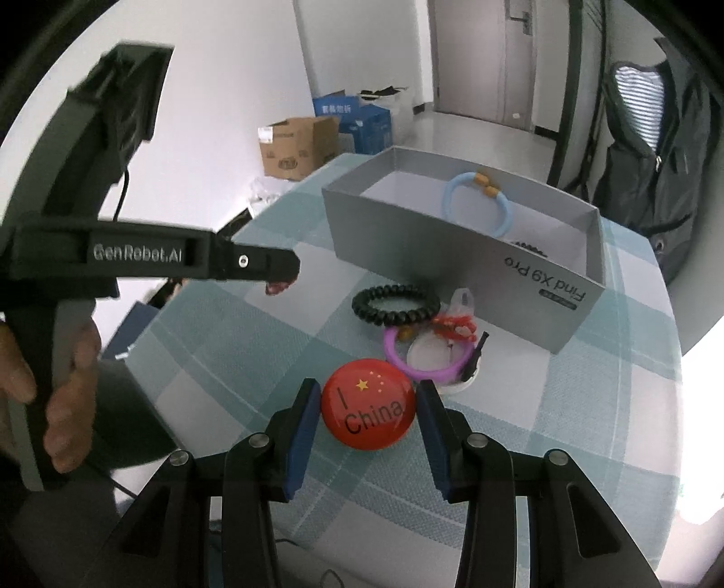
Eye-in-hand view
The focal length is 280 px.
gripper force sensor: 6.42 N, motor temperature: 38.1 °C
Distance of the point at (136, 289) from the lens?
685 millimetres.
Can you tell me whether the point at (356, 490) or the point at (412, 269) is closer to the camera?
The point at (356, 490).
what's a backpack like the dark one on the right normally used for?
it's for carrying your things around on your back.
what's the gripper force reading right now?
6.42 N
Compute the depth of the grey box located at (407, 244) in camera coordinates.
164 millimetres.
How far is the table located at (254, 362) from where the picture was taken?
165 millimetres.
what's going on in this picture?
a gripper is holding a round red badge over a table with a checkered cloth, with some hair ties and an open grey box behind it and another hand-held gripper on the left.
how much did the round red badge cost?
i can't tell the badge's price from a photo.
